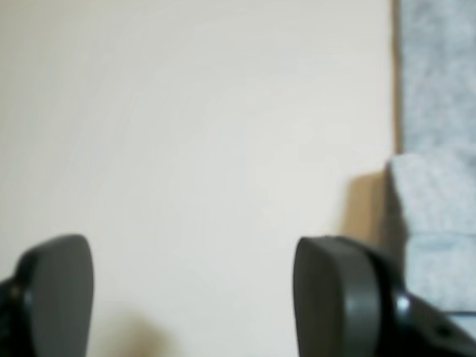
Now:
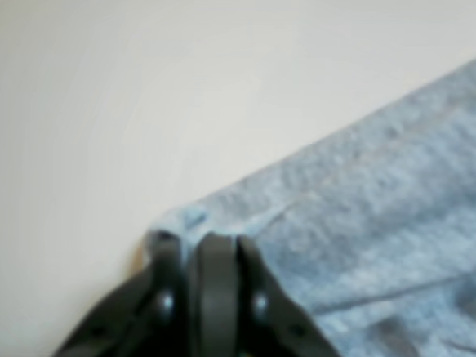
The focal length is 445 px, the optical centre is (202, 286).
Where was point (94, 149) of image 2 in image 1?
[308, 88]
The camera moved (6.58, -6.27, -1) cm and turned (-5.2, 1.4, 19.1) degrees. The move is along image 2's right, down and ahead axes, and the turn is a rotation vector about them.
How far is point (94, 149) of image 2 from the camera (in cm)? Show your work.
Match in image 1: (308, 88)
Lens distortion: small
Without the rotation = (308, 88) rotated by (5.2, -1.4, -19.1) degrees = (221, 15)
Disparity in y = 15 - 149 = -134 px
Pixels from centre = 15 - 286 = -271 px
Depth = (focal length × move down - pixels from centre × move ahead) / disparity = (445 × (-6.27) - (-271) × (-1)) / (-134) = (-2790.15 - 271) / (-134) = -3061.15 / (-134) = 22.8 cm
